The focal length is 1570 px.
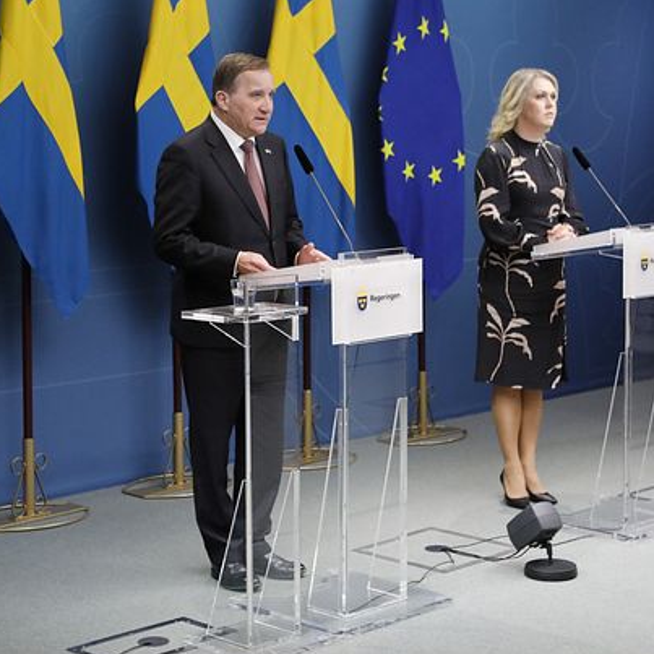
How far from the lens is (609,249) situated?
18.3 ft

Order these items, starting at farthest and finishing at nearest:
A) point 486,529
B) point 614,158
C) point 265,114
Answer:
point 614,158 > point 486,529 > point 265,114

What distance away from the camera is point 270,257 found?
4.94 metres

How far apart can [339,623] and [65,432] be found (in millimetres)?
2157

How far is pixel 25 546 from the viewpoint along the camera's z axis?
563cm

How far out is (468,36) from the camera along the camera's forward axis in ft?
26.2

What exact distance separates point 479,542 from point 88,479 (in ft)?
5.88

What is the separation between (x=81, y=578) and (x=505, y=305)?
74.1 inches

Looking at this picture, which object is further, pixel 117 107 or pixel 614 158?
pixel 614 158

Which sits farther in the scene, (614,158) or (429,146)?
(614,158)

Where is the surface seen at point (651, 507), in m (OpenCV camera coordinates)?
(1.23, 0.68, 5.94)

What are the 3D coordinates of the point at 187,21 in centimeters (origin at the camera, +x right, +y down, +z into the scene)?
(-56, -123, 632)

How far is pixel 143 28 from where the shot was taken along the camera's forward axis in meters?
6.49

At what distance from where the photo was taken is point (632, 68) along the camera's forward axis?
9021 millimetres

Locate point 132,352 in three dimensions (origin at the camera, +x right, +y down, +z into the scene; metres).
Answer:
(-0.82, 0.11, 6.62)

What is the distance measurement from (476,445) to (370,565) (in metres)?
2.64

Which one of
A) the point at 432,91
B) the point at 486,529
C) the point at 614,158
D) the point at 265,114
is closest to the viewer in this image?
the point at 265,114

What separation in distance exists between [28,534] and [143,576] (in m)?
0.79

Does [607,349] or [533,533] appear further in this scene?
[607,349]

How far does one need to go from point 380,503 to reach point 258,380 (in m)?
0.63

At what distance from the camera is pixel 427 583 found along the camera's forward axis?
16.7 ft

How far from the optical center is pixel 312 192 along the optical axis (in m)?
6.79

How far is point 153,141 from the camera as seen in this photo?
244 inches
